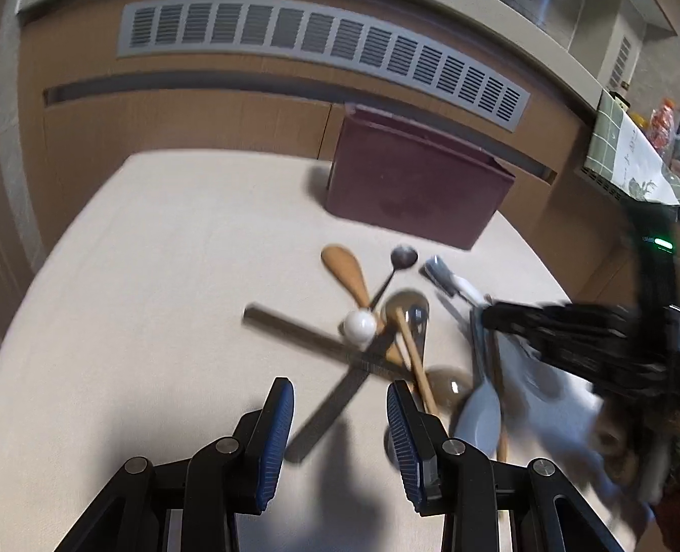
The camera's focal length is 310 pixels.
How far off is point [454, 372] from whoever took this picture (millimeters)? 191
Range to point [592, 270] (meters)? 0.692
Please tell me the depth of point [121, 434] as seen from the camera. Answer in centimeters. 11.4
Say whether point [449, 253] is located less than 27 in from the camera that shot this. yes
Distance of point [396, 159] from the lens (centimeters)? 27.1
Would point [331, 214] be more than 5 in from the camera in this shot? yes
